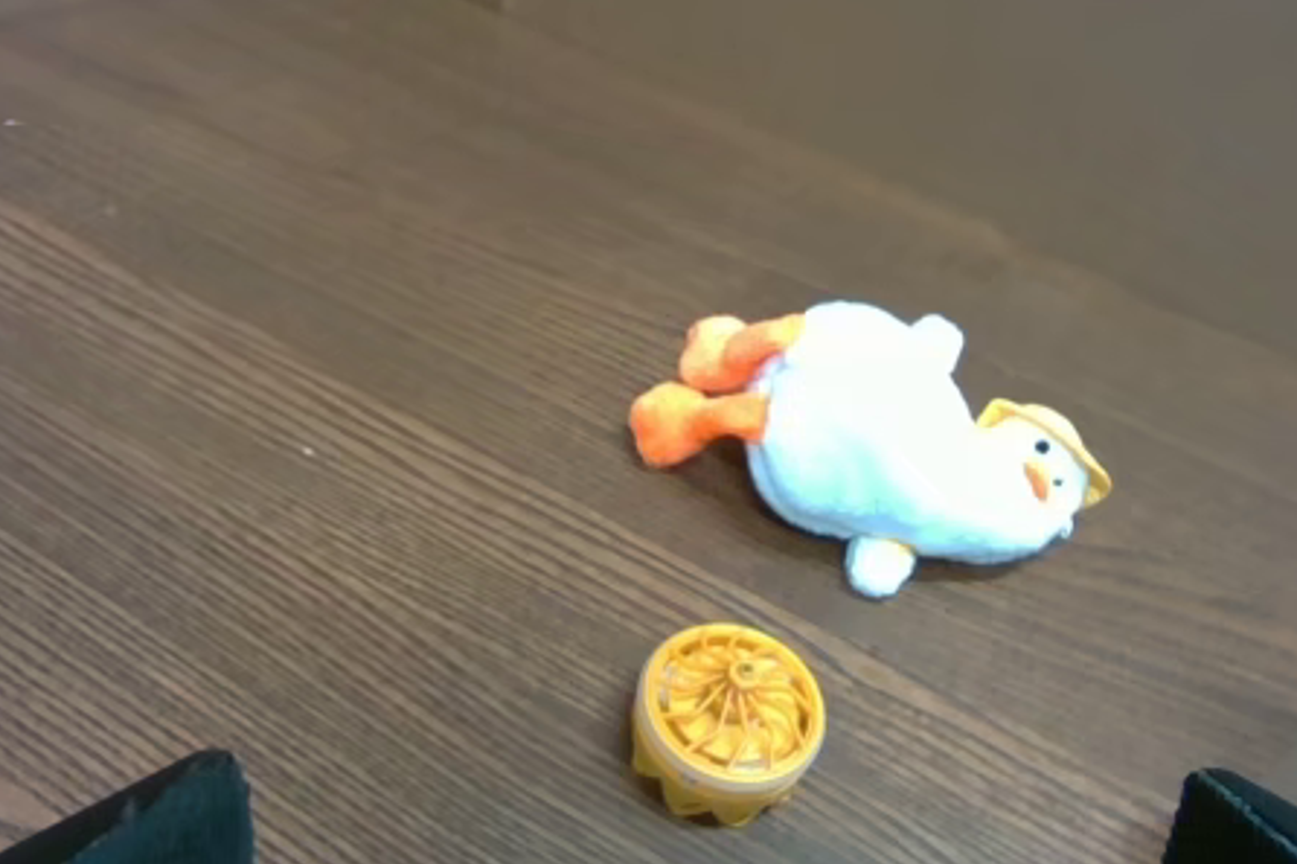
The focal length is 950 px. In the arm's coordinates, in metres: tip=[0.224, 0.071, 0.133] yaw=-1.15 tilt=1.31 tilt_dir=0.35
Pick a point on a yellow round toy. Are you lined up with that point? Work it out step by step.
Yellow round toy: pixel (728, 696)
Going straight down, the gripper lands: below the image
Offset right in the image ≈ 0.036 m
Offset up in the image ≈ 0.098 m
Image right, in the arm's axes = (cos(yaw), sin(yaw)) = (cos(-1.15), sin(-1.15)) = (0.408, -0.913)
Image up, in the arm's axes = (-sin(yaw), cos(yaw)) = (0.913, 0.408)
Move = offset right × image right + offset up × image up = 0.036 × (0.408, -0.913) + 0.098 × (0.913, 0.408) = (0.104, 0.007) m
New position = tip + move = (0.224, 0.071) + (0.104, 0.007) = (0.328, 0.078) m
Length of the move = √(0.104² + 0.007²) = 0.104 m
Lined up (within 0.02 m)? 0.104 ≥ 0.02, so no
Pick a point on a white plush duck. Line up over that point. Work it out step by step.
White plush duck: pixel (902, 478)
Going straight down, the gripper lands: below the image
Offset right in the image ≈ 0.091 m
Offset up in the image ≈ 0.181 m
Image right, in the arm's axes = (cos(yaw), sin(yaw)) = (cos(-1.15), sin(-1.15)) = (0.408, -0.913)
Image up, in the arm's axes = (-sin(yaw), cos(yaw)) = (0.913, 0.408)
Move = offset right × image right + offset up × image up = 0.091 × (0.408, -0.913) + 0.181 × (0.913, 0.408) = (0.202, -0.009) m
New position = tip + move = (0.224, 0.071) + (0.202, -0.009) = (0.426, 0.062) m
Length of the move = √(0.202² + (-0.009)²) = 0.202 m
Lined up to begin with (within 0.02 m)? 0.202 ≥ 0.02, so no
